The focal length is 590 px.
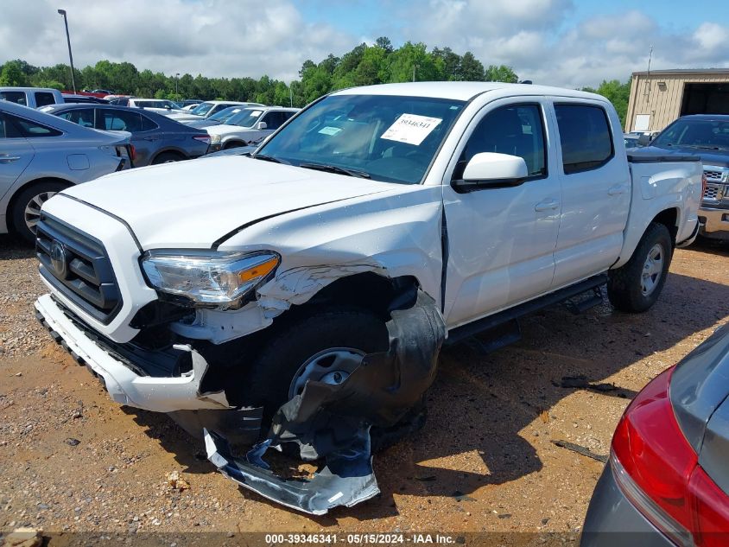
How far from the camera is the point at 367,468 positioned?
110 inches

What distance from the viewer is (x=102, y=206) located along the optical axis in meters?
2.95

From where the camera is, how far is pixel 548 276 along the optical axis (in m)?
4.17

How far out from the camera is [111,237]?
104 inches

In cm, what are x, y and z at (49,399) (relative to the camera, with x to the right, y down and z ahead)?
(-189, 76, 357)

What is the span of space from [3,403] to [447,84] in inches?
137

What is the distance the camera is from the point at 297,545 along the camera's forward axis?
2562 mm

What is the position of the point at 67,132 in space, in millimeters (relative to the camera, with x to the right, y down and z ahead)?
(-3409, -1618, 6810)

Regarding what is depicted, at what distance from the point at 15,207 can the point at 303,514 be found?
213 inches

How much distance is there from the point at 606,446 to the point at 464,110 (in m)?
2.15

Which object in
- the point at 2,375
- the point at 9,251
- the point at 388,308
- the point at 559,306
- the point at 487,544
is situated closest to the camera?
the point at 487,544

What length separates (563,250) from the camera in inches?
167

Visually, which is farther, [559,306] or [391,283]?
[559,306]

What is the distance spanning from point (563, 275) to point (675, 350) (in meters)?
1.38

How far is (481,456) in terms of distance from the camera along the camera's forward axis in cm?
324

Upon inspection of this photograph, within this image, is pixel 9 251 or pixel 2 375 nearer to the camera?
pixel 2 375

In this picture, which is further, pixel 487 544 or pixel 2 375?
pixel 2 375

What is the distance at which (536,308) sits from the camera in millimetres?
4228

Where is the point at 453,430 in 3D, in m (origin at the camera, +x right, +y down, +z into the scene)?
(0.52, 0.92, 3.48)

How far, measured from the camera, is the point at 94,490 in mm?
2827

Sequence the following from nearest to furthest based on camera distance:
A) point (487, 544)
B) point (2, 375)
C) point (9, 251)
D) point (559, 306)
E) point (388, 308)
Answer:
1. point (487, 544)
2. point (388, 308)
3. point (2, 375)
4. point (559, 306)
5. point (9, 251)

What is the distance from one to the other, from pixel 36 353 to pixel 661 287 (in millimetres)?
5478

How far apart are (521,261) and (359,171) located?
1237 millimetres
